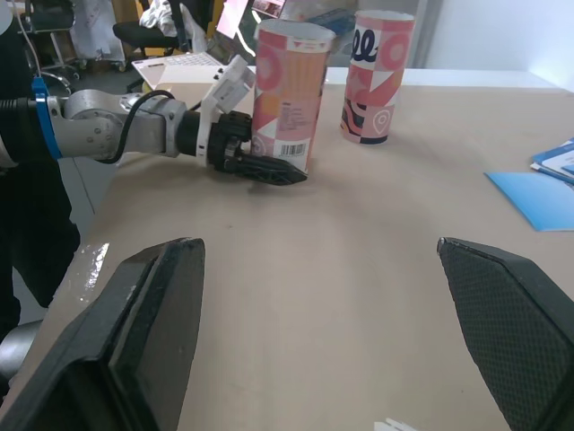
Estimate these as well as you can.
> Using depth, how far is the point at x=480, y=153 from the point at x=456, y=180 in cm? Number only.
9.1
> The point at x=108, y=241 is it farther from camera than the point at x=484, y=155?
no
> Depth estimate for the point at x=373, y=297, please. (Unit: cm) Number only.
26.6
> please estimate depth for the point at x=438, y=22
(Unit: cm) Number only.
107.0
